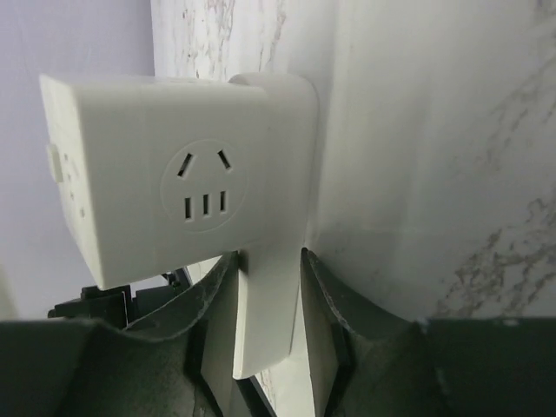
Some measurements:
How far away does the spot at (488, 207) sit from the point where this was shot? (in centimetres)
8
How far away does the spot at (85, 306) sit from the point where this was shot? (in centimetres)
39
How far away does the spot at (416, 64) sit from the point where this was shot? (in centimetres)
9
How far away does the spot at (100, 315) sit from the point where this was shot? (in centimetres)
39
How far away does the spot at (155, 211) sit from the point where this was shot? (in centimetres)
10
